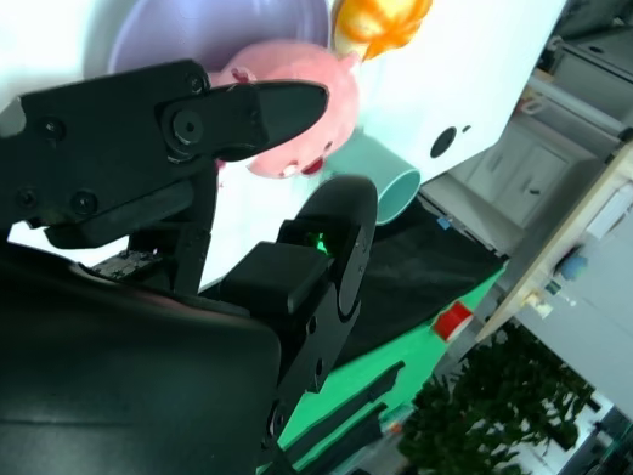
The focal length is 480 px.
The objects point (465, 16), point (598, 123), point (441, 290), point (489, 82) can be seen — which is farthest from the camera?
point (598, 123)

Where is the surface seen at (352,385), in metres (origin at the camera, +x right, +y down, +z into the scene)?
(0.071, 0.292, 0.960)

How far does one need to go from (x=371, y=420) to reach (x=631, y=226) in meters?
1.64

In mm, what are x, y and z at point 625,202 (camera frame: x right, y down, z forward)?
(1267, -146, 2012)

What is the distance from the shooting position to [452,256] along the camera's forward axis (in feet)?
3.68

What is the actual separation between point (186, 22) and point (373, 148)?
0.916ft

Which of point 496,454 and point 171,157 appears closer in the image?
point 171,157

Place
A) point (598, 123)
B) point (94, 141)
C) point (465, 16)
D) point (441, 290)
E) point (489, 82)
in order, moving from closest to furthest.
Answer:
point (94, 141) < point (465, 16) < point (489, 82) < point (441, 290) < point (598, 123)

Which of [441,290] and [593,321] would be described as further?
[593,321]

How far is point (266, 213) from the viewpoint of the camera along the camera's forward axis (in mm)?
566

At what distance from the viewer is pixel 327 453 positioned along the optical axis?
107.1cm

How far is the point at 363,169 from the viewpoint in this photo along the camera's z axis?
54.3 cm

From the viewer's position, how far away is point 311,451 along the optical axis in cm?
102.6

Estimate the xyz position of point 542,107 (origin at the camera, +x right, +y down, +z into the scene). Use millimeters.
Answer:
(1055, -609, 2263)

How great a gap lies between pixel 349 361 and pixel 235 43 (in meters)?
0.65

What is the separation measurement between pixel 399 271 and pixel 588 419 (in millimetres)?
2872

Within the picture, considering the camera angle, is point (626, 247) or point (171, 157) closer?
point (171, 157)

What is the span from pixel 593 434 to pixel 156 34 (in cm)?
369.1

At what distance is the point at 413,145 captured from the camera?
0.71 m

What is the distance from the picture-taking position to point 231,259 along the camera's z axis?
22.87 inches

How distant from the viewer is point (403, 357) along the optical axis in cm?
109.1

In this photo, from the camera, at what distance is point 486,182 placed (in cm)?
229.9

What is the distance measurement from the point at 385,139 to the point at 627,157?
158.0cm
